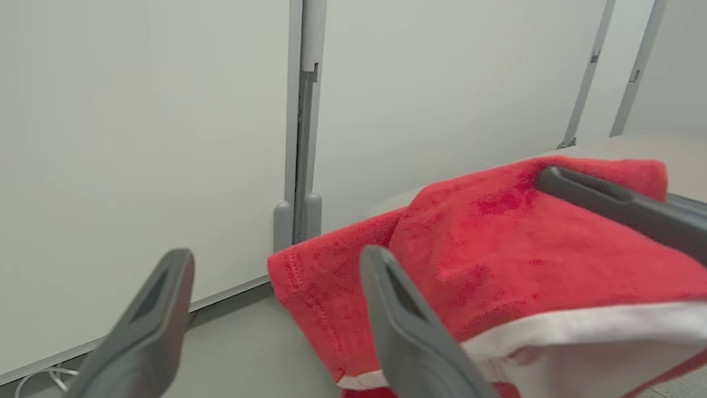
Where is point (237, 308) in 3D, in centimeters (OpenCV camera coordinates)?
(-25.4, 24.0, 93.8)

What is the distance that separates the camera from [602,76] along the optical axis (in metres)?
1.49

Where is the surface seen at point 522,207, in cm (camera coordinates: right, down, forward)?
(6.1, 0.3, 17.1)

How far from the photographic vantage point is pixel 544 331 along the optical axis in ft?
0.41

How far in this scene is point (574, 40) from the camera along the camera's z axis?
4.526 ft

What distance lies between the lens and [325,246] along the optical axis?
0.710 feet

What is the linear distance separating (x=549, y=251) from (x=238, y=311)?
2.869 feet

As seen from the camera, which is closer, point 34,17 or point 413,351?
point 413,351

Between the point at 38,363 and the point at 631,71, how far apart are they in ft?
5.43

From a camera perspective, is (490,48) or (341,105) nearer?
(341,105)

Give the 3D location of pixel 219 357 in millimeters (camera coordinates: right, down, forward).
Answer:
(-255, 302, 801)

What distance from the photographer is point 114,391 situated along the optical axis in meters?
0.06

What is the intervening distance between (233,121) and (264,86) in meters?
0.08

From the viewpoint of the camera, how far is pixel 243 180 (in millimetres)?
802

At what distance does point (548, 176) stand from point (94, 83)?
1.971 ft

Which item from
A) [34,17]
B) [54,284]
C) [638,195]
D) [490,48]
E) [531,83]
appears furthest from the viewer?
[531,83]

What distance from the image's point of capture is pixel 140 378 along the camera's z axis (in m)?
0.07

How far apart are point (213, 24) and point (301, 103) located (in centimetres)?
22.6

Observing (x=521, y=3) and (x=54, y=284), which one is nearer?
(x=54, y=284)

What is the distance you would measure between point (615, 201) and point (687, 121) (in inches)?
55.95

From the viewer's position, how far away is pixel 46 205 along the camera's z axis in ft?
1.89

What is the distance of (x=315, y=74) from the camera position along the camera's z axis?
2.712 feet

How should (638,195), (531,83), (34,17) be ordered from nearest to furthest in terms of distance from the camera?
1. (638,195)
2. (34,17)
3. (531,83)
